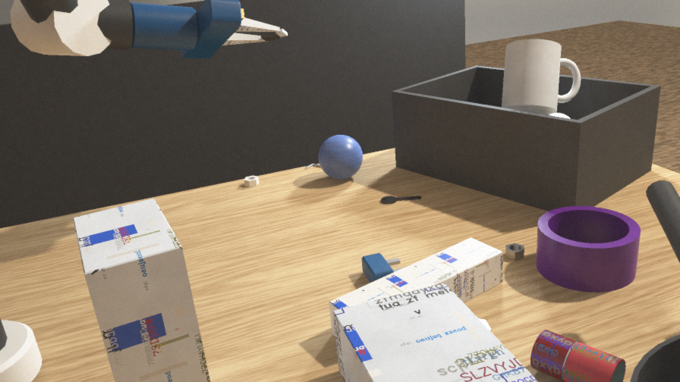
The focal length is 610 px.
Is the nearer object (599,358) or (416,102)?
(599,358)

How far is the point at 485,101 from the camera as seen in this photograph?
1018 millimetres

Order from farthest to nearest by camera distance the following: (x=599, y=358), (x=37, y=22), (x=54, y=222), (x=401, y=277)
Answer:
(x=54, y=222)
(x=37, y=22)
(x=401, y=277)
(x=599, y=358)

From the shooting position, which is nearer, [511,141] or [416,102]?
[511,141]

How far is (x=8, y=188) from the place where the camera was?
3.585ft

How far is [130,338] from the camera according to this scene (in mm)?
402

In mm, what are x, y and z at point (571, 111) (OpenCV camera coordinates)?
(343, -117, 903)

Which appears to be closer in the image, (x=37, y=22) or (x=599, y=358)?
(x=599, y=358)

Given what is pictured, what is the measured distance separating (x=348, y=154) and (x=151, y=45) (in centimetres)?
30.9

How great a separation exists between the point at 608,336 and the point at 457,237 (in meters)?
0.225

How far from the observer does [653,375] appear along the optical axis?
364 mm

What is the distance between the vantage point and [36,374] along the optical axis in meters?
0.537

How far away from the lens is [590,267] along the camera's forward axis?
57.8 centimetres

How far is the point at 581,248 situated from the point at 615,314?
0.066 meters

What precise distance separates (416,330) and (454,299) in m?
0.052

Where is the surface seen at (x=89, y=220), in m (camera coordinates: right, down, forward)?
(-0.185, 0.022, 0.450)

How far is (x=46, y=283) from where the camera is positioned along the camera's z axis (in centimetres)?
70.0

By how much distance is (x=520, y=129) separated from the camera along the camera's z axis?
2.469 ft

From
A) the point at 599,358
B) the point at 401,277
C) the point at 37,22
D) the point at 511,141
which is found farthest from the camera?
the point at 511,141

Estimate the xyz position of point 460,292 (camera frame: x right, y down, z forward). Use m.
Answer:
(0.115, 0.097, 0.583)

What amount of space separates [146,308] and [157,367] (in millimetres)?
46

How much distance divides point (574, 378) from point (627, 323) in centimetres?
11.6

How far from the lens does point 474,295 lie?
23.51 inches
